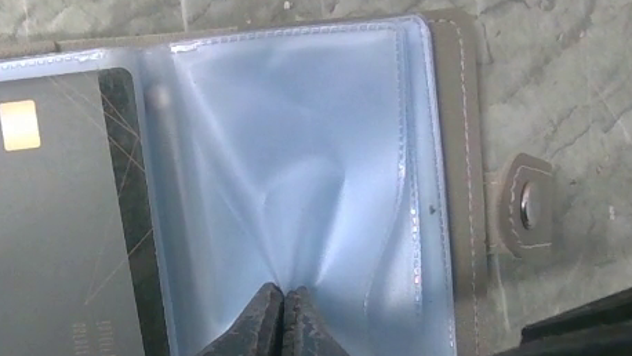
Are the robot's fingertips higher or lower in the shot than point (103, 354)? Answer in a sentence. In the shot, the robot's fingertips appear higher than point (103, 354).
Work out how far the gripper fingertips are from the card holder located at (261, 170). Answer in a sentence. The distance separating the card holder located at (261, 170) from the fingertips is 0.032 meters.
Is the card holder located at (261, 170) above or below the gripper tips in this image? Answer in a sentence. The card holder located at (261, 170) appears above the gripper tips in the image.
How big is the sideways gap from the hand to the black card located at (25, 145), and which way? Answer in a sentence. The horizontal offset in the image from the tool tip to the black card is 0.061 meters left.
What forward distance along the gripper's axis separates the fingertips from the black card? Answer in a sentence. Projected onto the approach axis, the distance from the fingertips to the black card comes to 0.021 meters.
